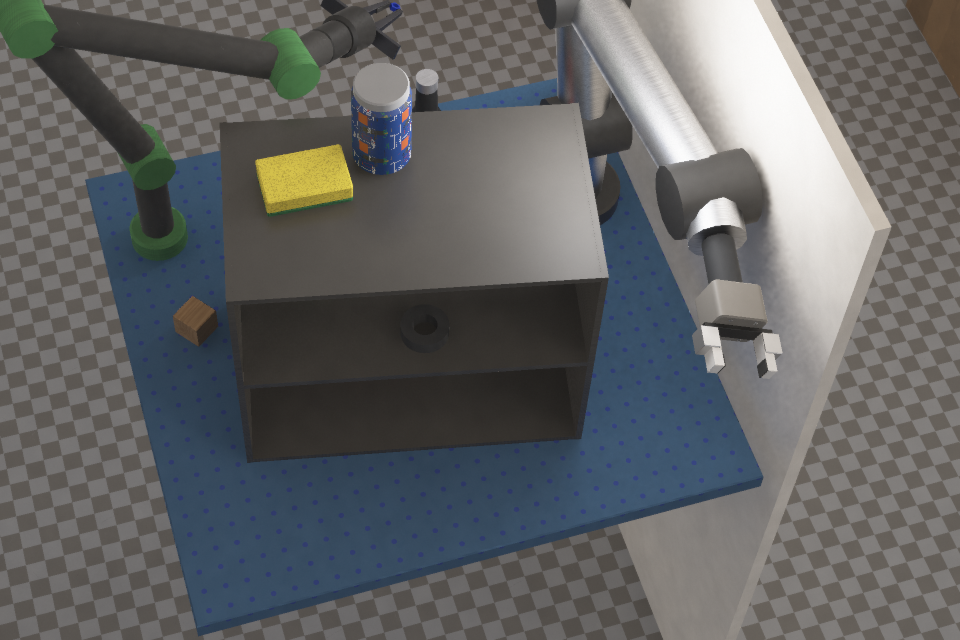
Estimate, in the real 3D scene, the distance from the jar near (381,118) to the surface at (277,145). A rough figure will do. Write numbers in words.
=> Eighteen centimetres
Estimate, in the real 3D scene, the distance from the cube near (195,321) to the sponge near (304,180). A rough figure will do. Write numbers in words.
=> Forty-one centimetres
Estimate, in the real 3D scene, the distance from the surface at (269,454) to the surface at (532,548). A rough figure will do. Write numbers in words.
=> One hundred three centimetres
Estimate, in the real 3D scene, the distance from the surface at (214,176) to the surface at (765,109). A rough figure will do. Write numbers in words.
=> Eighty-nine centimetres
